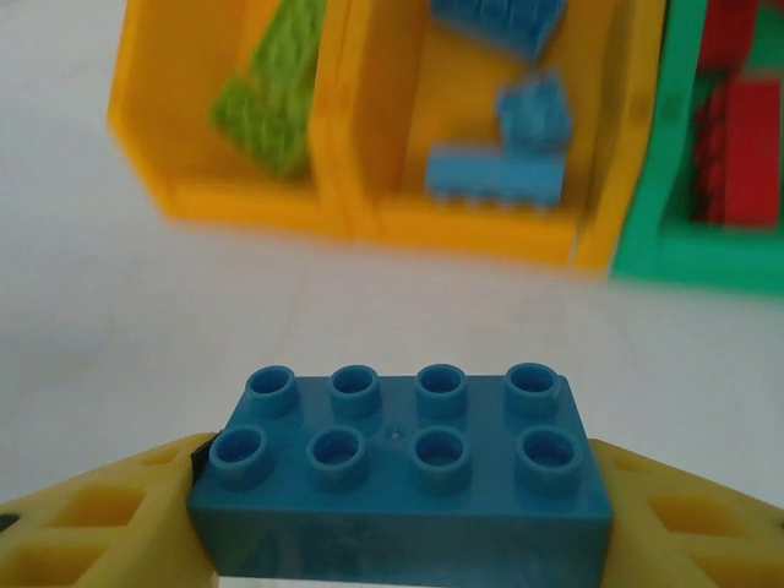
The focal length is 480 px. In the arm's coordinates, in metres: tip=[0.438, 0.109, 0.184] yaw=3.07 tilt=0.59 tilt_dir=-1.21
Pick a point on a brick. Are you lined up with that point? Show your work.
Brick: at (398, 491)
Going straight down, the gripper lands at: (396, 466)
Gap right in the image ≈ 0.006 m
Gap up in the image ≈ 0.002 m
Image right, in the arm's axes = (cos(yaw), sin(yaw)) = (cos(3.07), sin(3.07)) = (-0.997, 0.072)
Image up, in the arm's axes = (-sin(yaw), cos(yaw)) = (-0.072, -0.997)
Move = gap right × image right + gap up × image up = 0.006 × (-0.997, 0.072) + 0.002 × (-0.072, -0.997) = (-0.006, -0.002) m
New position = tip + move = (0.438, 0.109) + (-0.006, -0.002) = (0.432, 0.107) m
Distance to move = √((-0.006)² + (-0.002)²) = 0.006 m
Lined up (within 0.02 m)? 0.006 < 0.02, so yes
